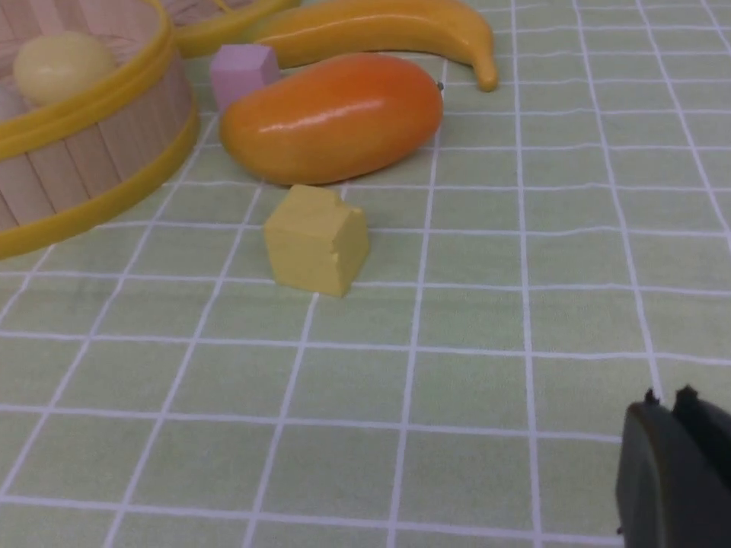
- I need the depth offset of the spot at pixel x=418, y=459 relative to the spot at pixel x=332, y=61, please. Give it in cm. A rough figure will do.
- Something like -12 cm.
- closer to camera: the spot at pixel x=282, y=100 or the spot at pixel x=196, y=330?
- Pretty sure it's the spot at pixel x=196, y=330.
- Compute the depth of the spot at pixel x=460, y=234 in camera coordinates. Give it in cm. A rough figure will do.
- The spot at pixel x=460, y=234 sits about 35 cm away.
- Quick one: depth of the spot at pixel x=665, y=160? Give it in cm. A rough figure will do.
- The camera is 38 cm from the spot at pixel x=665, y=160.
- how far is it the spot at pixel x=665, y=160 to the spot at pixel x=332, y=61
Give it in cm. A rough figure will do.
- Looks like 19 cm.
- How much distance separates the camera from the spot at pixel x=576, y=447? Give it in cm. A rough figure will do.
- I'd say 25 cm.
